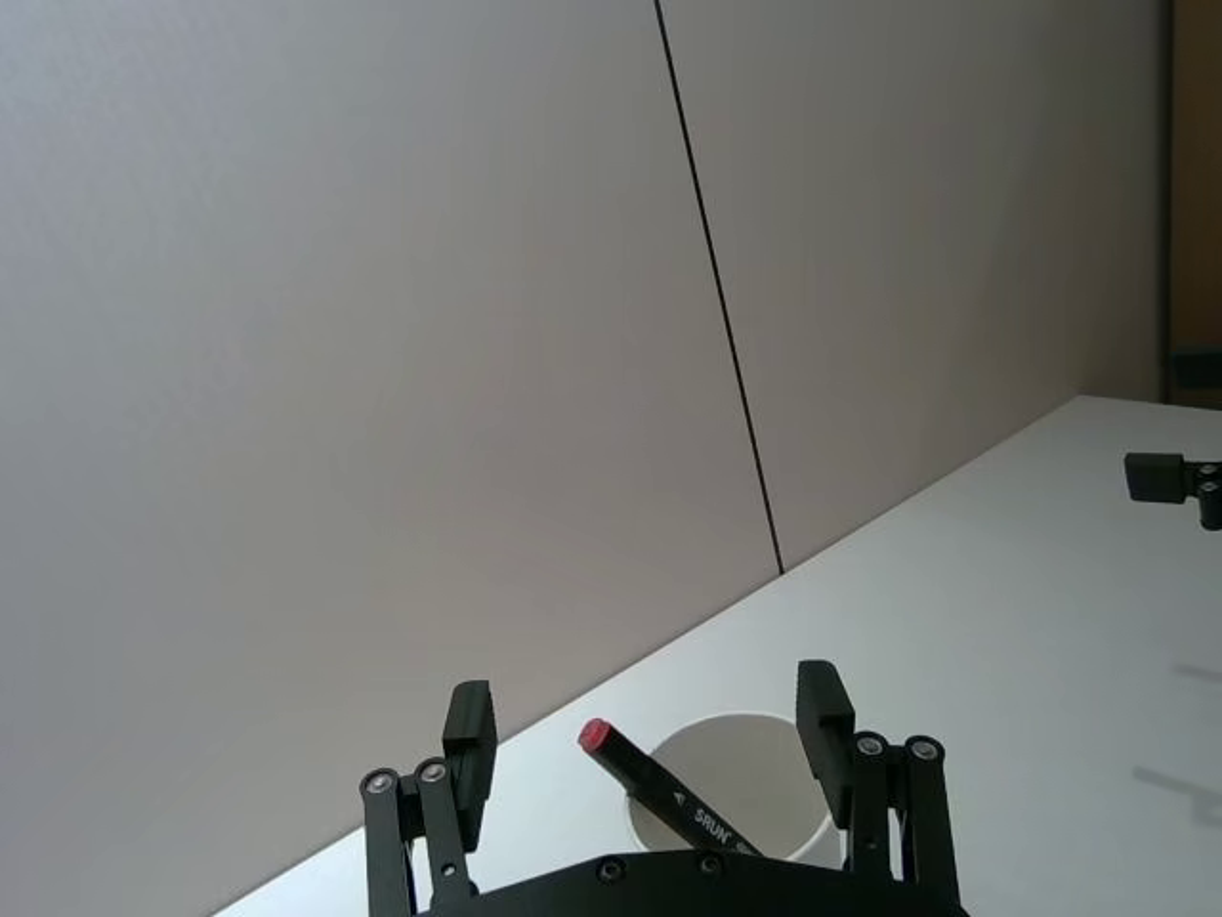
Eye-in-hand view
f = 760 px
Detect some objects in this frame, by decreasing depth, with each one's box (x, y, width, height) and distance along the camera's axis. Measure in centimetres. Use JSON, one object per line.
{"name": "white cup", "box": [626, 713, 216, 156], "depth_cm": 33.8}
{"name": "black marker pen", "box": [579, 718, 183, 138], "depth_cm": 30.2}

